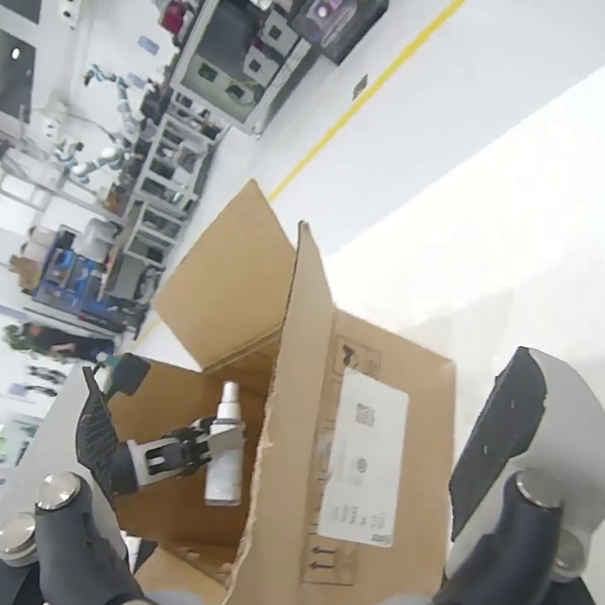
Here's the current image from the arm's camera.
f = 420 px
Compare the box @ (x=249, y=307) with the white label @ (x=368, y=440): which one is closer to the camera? the white label
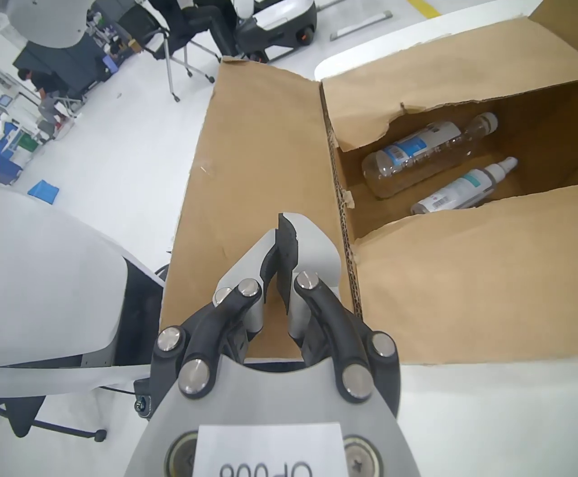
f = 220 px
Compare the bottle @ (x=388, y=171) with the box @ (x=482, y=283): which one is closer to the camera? the box
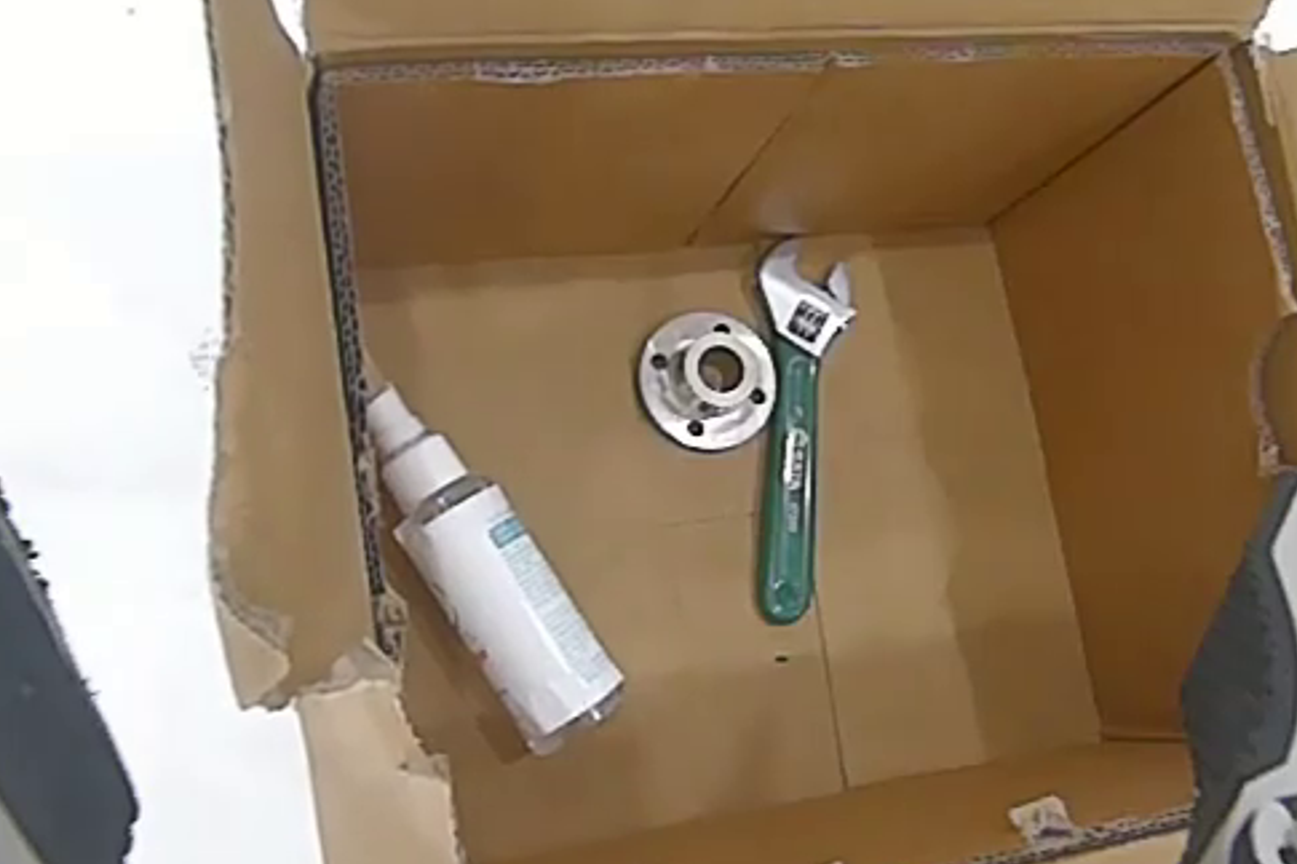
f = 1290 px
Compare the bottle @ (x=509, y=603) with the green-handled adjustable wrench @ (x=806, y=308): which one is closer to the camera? the bottle
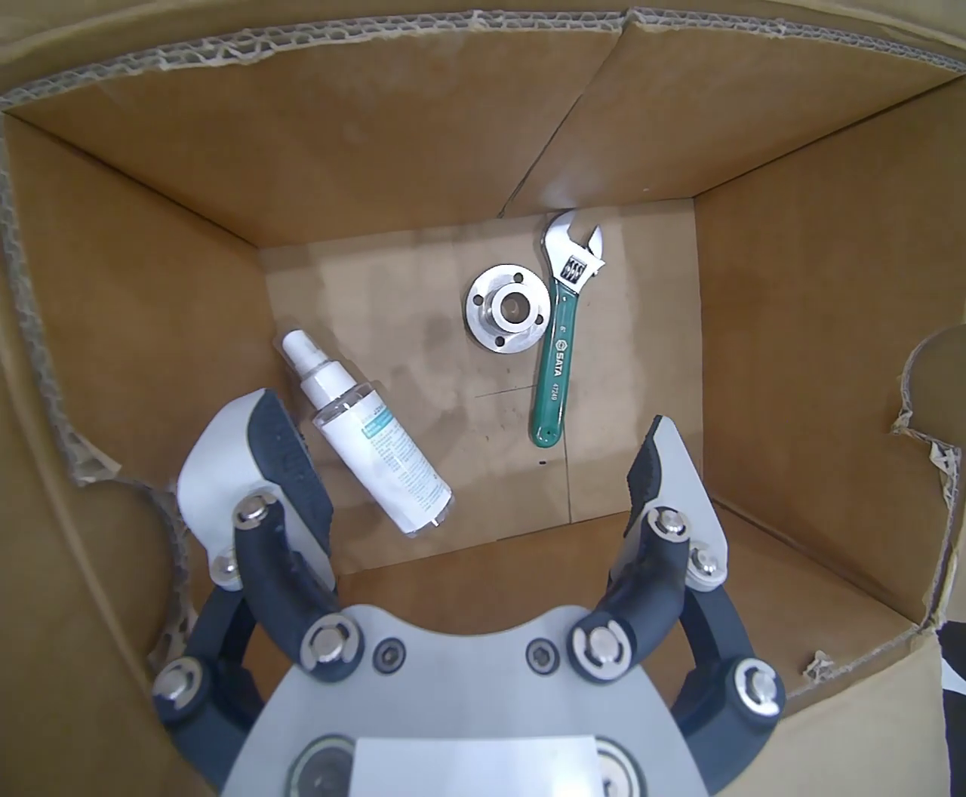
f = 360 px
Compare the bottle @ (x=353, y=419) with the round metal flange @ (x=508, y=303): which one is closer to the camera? the bottle
